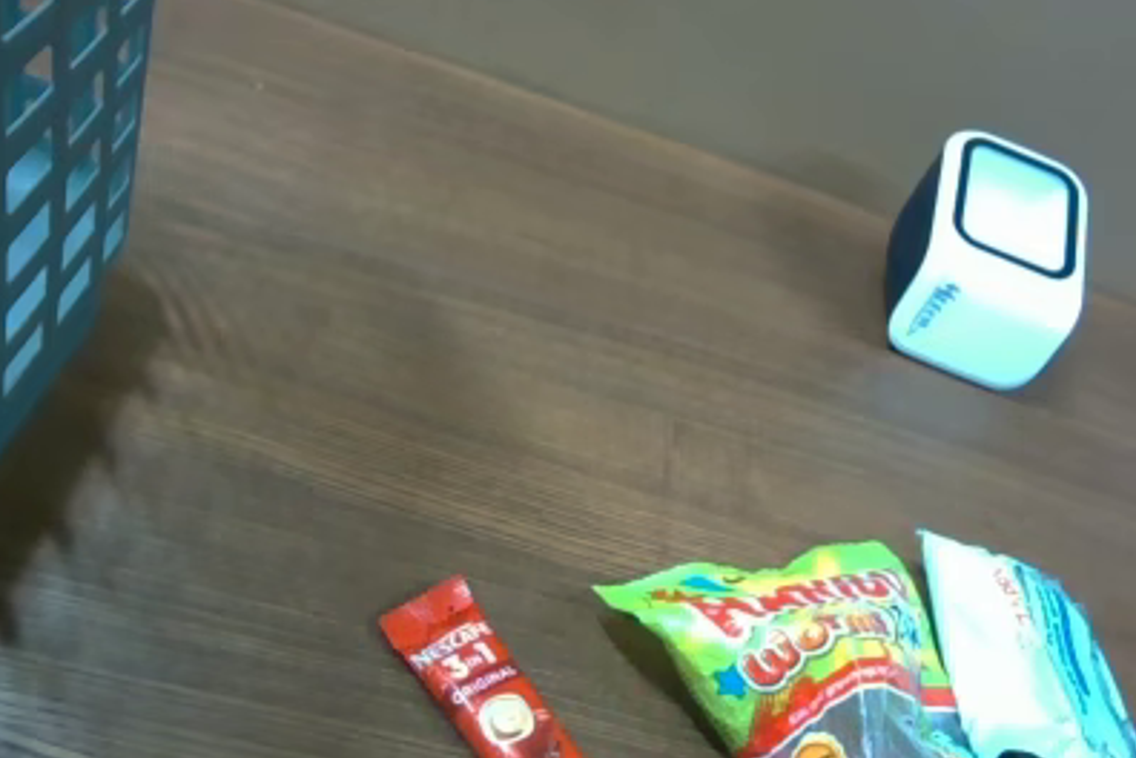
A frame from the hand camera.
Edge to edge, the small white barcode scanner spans 10.9 centimeters.
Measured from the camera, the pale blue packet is 32.6 centimeters away.
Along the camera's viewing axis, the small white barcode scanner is 49.6 centimeters out.
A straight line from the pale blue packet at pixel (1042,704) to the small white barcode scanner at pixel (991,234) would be 28.0 centimeters long.
